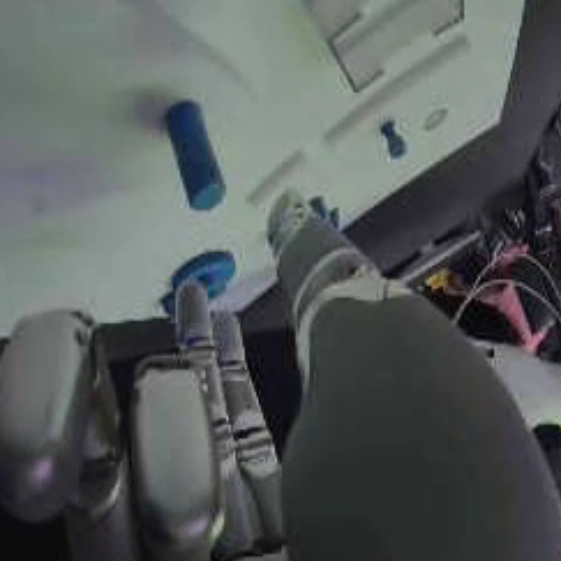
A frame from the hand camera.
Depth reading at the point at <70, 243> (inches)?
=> About 6.3 in
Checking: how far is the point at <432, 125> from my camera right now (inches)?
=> About 9.4 in
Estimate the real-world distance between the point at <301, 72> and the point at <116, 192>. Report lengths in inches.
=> About 4.2 in
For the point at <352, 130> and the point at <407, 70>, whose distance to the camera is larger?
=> The point at <352, 130>
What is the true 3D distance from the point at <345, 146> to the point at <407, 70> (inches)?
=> About 2.5 in
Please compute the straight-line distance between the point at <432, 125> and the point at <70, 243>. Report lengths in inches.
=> About 10.8 in
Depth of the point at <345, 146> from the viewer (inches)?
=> About 8.8 in
